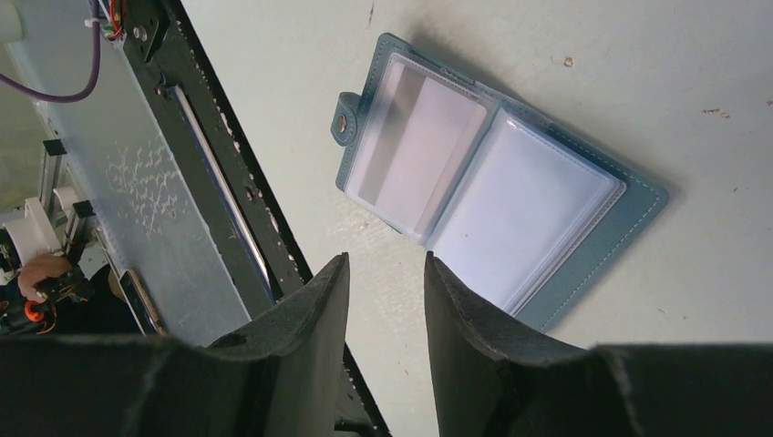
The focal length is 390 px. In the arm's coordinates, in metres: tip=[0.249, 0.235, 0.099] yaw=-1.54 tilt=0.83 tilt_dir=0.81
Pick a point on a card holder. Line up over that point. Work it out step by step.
Card holder: pixel (583, 247)
Going straight down, the gripper lands at: (475, 212)
Offset right in the picture ≈ 0.054 m
Offset up in the picture ≈ -0.007 m
Picture right, in the arm's axes = (cos(yaw), sin(yaw)) = (cos(-1.54), sin(-1.54)) = (0.031, -1.000)
Picture up, in the arm's axes = (-sin(yaw), cos(yaw)) = (1.000, 0.031)
Move = offset right × picture right + offset up × picture up = 0.054 × (0.031, -1.000) + (-0.007) × (1.000, 0.031) = (-0.005, -0.054) m
Goal = tip + move = (0.249, 0.235) + (-0.005, -0.054) = (0.244, 0.181) m
Length of the move = √((-0.005)² + (-0.054)²) = 0.054 m
Lined up before moving (within 0.02 m)? 0.054 ≥ 0.02, so no
